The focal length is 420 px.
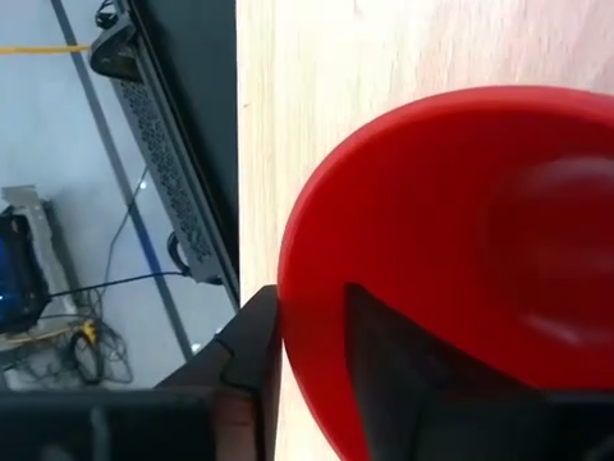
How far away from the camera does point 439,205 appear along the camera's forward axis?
121mm

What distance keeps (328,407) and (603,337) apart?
0.084m

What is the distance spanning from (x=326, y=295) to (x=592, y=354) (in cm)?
8.2

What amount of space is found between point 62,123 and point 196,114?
1.543m

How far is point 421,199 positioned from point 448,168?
0.035ft

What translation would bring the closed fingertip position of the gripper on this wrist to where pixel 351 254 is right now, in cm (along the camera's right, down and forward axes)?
(1.0, -1.4, 0.0)

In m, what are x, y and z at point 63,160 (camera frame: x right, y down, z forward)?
(-1.002, -0.287, 1.624)

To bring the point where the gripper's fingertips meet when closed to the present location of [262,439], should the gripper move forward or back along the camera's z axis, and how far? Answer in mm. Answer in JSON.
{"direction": "back", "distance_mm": 47}

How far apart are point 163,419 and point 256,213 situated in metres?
0.133

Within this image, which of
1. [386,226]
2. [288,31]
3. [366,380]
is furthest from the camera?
[288,31]

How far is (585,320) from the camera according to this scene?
12.5 centimetres

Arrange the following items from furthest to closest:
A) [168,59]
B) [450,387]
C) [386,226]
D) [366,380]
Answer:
[168,59] > [386,226] > [366,380] > [450,387]

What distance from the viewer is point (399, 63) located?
13.1 cm

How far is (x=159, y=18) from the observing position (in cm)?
35.6

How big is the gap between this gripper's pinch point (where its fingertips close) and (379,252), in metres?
0.024

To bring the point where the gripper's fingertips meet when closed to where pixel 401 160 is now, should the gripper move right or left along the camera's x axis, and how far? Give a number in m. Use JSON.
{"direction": "right", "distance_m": 0.020}

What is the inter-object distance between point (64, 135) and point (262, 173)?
176.0cm

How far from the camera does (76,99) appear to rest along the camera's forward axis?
1.524 meters

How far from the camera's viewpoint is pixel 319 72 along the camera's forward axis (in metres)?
0.143

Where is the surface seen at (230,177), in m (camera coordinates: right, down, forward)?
(-0.066, -0.046, 0.353)

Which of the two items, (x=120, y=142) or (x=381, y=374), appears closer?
(x=381, y=374)

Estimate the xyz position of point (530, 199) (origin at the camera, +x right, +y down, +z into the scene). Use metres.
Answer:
(0.063, -0.009, 0.121)

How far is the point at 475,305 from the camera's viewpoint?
13.3cm

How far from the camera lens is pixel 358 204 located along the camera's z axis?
10.3cm

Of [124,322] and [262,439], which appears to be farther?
[124,322]

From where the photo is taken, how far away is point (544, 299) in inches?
5.06

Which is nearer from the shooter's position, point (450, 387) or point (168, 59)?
point (450, 387)
